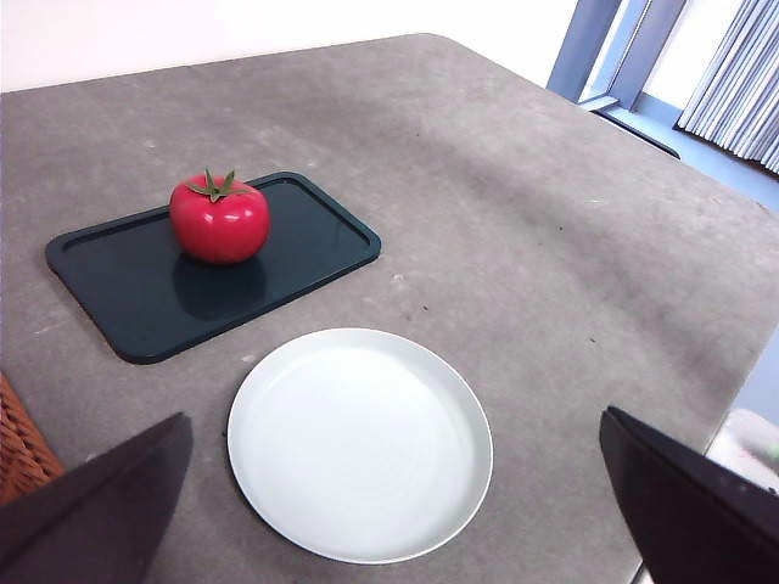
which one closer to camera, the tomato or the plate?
plate
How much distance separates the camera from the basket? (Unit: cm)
28.5
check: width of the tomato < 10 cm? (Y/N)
Y
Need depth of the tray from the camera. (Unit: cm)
52.8
